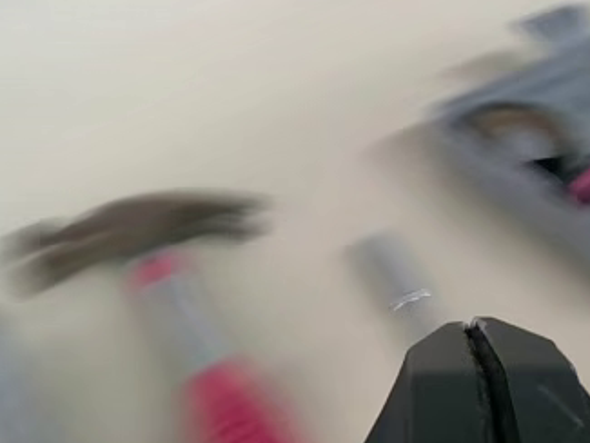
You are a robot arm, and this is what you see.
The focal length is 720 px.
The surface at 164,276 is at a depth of 22 cm.
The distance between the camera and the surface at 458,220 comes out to 24 cm.
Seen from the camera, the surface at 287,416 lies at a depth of 18 cm.
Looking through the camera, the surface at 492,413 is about 7 cm away.
